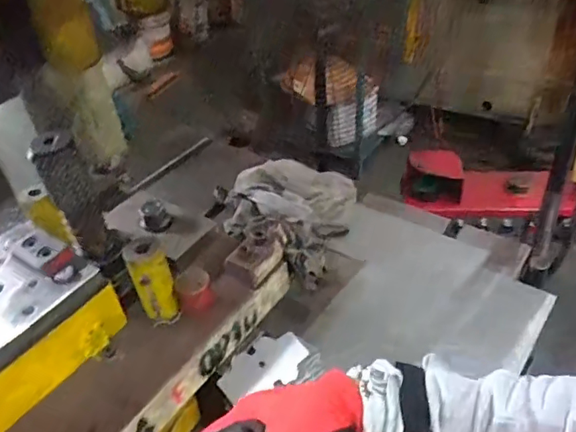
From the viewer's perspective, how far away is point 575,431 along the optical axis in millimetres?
357

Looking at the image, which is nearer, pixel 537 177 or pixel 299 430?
pixel 299 430

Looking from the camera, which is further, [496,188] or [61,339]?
[496,188]

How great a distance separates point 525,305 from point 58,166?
2.087 feet

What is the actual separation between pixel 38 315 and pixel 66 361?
0.061 m

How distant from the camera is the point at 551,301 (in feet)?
2.441

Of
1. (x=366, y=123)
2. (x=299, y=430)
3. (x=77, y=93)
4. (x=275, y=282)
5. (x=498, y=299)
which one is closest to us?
(x=299, y=430)

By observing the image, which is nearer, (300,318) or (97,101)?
(300,318)

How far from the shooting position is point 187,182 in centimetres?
117.3

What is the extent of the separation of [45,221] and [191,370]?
252 millimetres

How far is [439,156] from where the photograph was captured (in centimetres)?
123.8

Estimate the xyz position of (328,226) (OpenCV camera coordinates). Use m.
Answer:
(0.067, 0.018, 0.867)

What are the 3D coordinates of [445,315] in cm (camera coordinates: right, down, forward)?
(22.6, 14.2, 75.3)

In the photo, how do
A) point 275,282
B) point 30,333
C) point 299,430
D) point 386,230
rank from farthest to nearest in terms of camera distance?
point 386,230
point 275,282
point 30,333
point 299,430

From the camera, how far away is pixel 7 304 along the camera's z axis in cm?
52.0

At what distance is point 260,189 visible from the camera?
0.920 metres

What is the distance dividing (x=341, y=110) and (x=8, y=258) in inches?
61.29

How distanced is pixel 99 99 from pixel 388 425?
90.1 centimetres

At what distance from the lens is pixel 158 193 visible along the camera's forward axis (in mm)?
1237

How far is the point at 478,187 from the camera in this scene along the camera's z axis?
4.212ft

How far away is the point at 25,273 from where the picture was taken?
547mm

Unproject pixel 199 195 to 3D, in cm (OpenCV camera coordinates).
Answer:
(-20.3, -4.8, 119.6)

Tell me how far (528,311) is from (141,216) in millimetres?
549
